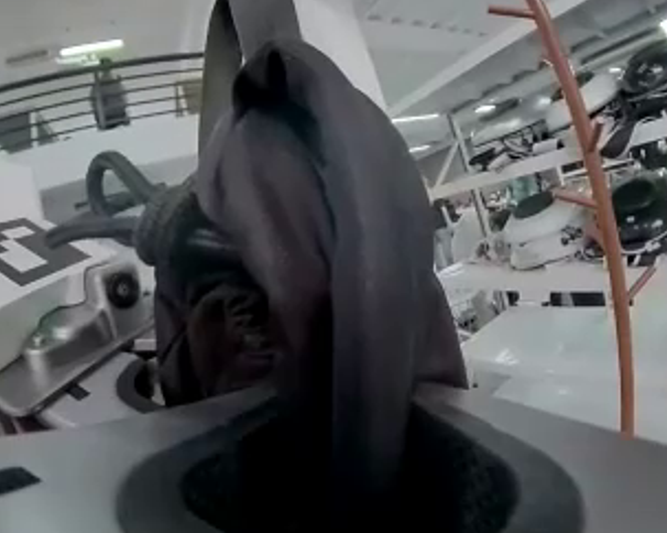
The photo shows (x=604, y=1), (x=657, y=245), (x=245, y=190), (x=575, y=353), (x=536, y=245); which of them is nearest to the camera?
(x=245, y=190)

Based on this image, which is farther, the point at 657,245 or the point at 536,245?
the point at 536,245

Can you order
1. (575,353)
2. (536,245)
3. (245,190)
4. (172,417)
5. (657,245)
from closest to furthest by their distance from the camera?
(172,417), (245,190), (657,245), (536,245), (575,353)

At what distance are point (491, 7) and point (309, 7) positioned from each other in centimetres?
153.3

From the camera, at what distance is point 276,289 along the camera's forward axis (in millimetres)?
95

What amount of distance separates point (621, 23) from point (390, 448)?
176.4 centimetres

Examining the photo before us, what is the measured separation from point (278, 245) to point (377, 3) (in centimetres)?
287.3

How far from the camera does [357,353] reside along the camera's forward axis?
8.7 cm

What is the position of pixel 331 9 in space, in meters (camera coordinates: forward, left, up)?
(1.607, 0.029, 1.490)

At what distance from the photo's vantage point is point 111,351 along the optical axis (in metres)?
0.151

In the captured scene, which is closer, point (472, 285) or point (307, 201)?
point (307, 201)

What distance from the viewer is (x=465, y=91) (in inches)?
57.11

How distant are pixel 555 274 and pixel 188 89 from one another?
456.1 cm

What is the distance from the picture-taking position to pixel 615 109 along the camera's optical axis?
32.16 inches

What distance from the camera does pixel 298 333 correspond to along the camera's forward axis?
93mm

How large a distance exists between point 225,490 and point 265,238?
6.8 centimetres

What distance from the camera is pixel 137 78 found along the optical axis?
357.0 cm

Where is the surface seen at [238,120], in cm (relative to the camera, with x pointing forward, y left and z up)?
(9.8, 3.1, 4.6)

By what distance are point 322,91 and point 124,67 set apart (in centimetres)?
495.6

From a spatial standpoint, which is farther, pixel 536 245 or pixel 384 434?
pixel 536 245

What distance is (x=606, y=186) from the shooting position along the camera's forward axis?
21.39 inches

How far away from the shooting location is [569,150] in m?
0.872

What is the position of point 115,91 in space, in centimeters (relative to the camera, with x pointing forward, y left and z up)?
(344.3, 278.8, 209.9)
